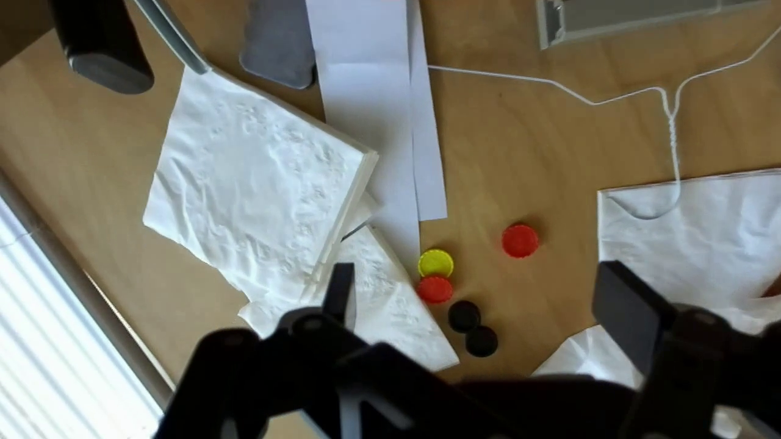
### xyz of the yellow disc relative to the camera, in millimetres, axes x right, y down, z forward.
(38, 37, 406)

